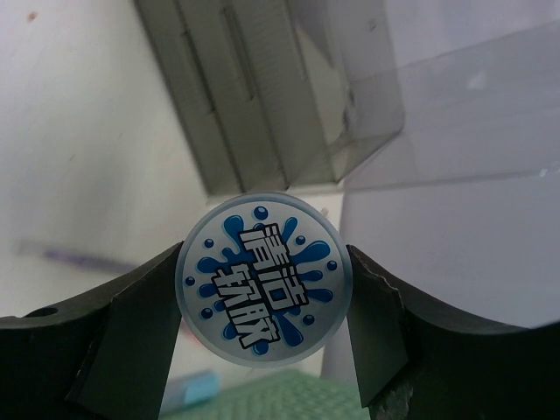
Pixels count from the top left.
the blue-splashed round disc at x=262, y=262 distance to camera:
116 mm
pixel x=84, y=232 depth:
276 mm
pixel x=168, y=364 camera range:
96 mm
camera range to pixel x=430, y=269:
495 mm
